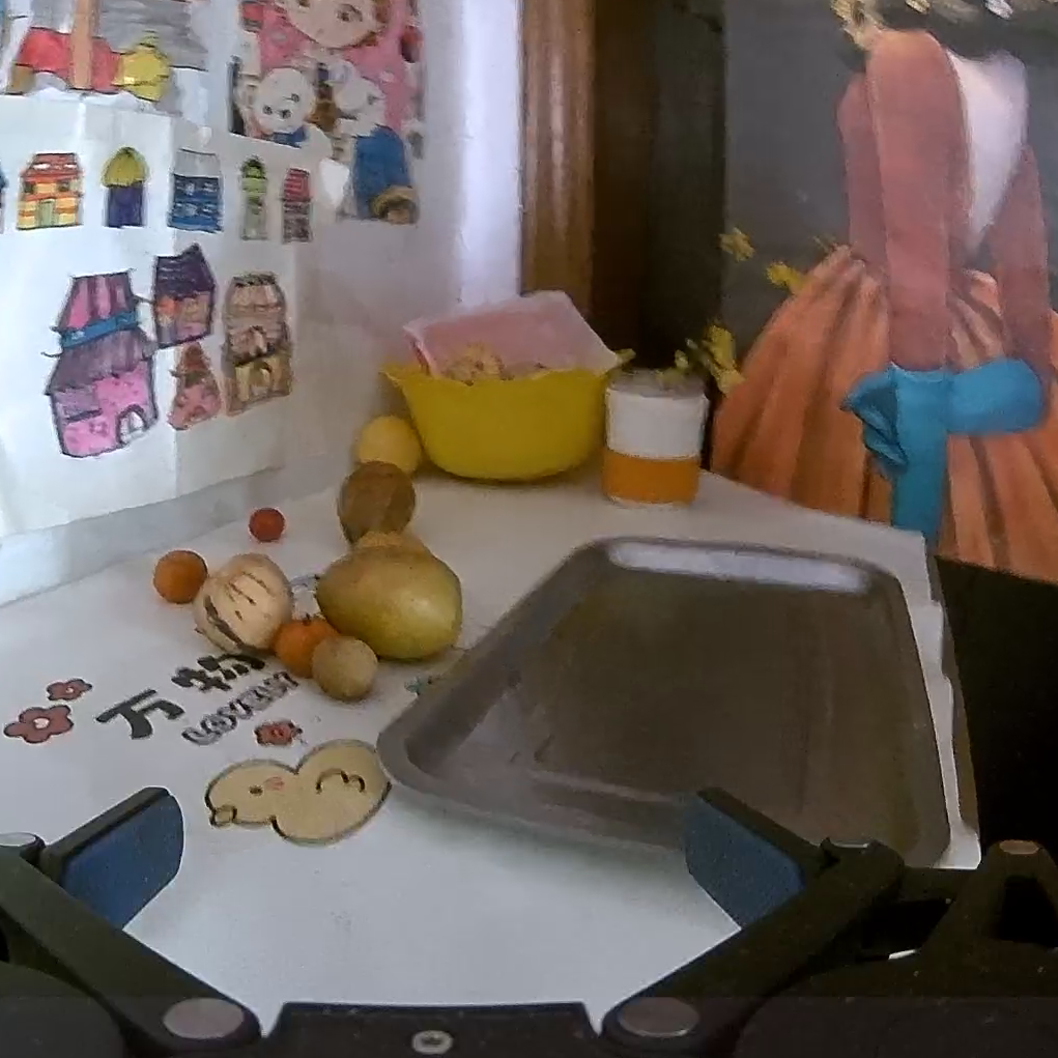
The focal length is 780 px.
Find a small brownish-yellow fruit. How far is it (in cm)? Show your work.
Location: (346, 668)
Edge pixels: (312, 662), (375, 675)
Size in the image = √((375 − 312)² + (675 − 662)²) = 64 px
Physical size ≈ 2.8 cm
Depth = focal length × physical size ÷ size in the image = 780 × 2.8 ÷ 64 = 34.1 cm
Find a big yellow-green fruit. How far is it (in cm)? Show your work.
Location: (398, 602)
Edge pixels: (319, 604), (461, 604)
Size in the image = 461 − 319 = 142 px
Physical size ≈ 6.5 cm
Depth = focal length × physical size ÷ size in the image = 780 × 6.5 ÷ 142 = 35.7 cm
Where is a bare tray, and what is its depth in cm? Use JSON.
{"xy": [657, 673], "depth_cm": 35.1}
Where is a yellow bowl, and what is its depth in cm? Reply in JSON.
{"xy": [536, 425], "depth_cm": 60.6}
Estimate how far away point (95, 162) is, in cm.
37.0
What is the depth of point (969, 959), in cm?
5.3
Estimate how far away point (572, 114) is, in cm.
63.7
